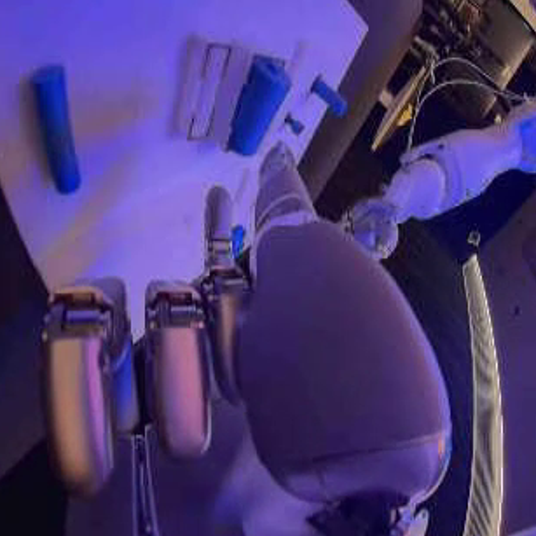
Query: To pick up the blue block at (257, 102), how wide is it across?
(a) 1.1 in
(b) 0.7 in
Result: a
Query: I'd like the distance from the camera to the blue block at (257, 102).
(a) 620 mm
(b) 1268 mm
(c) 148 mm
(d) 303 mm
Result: c
